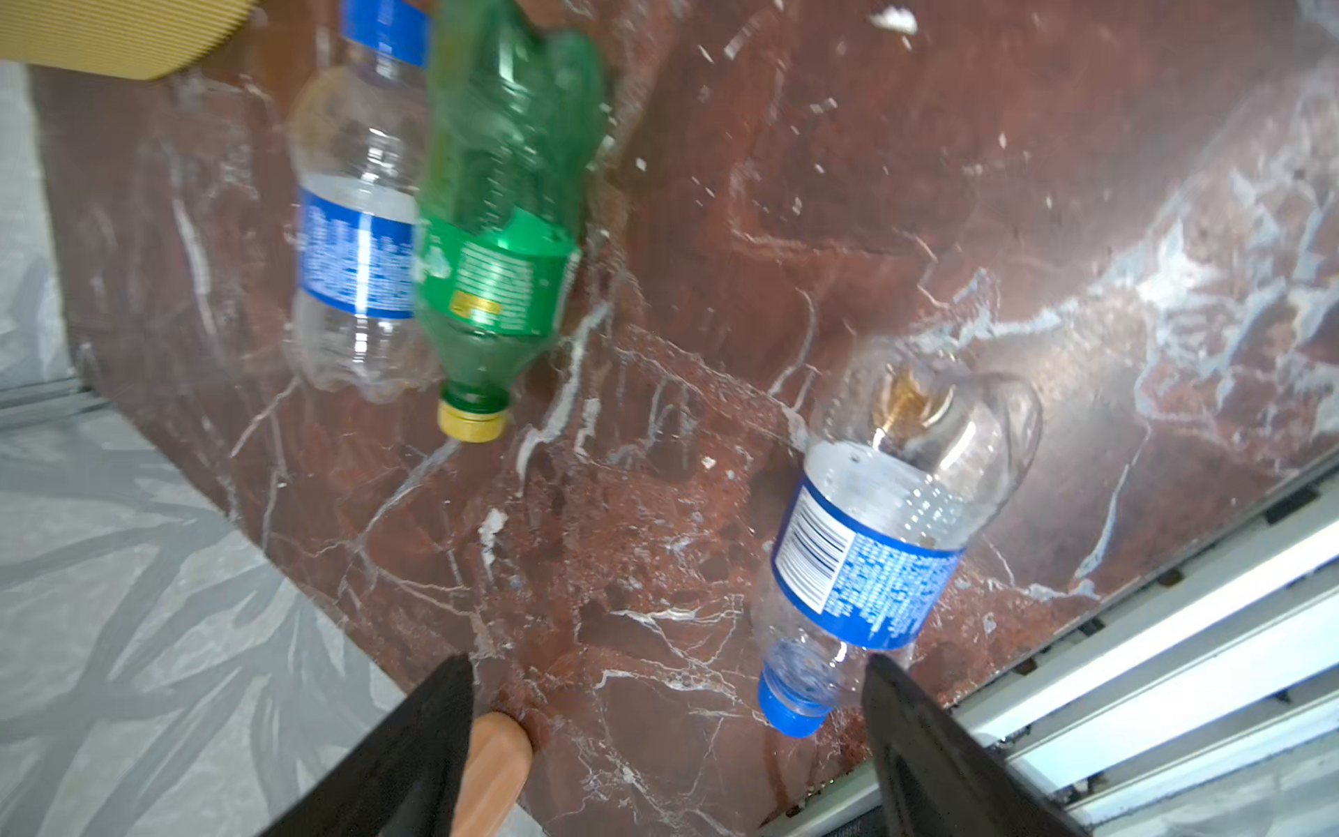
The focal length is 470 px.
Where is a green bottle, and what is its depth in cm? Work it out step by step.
Location: (508, 217)
Opposite edges: (421, 216), (580, 227)
Size in pixels = √((580 − 421)² + (227 − 216)²) = 159 px
Real size ≈ 5.6 cm
Distance from the camera = focal length × real size ÷ size in pixels = 470 × 5.6 ÷ 159 = 16.6 cm
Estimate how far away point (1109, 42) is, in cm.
13.4
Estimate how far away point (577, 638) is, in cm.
29.7
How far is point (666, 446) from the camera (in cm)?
23.0
